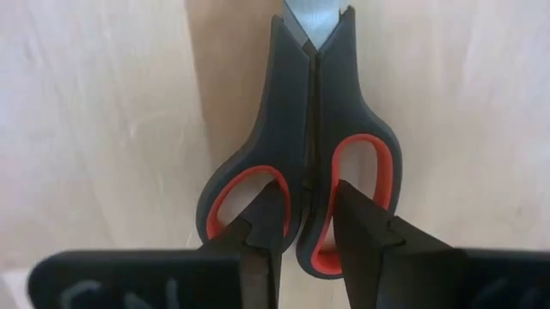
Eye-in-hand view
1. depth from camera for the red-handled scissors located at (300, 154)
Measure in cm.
9.1 cm
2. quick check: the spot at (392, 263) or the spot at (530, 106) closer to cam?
The spot at (392, 263)
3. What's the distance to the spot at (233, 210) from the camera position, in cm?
11.1 cm
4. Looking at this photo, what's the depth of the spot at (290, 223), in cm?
9.9 cm
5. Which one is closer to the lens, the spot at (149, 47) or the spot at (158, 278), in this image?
The spot at (158, 278)
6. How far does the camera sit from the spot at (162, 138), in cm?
10.0 cm
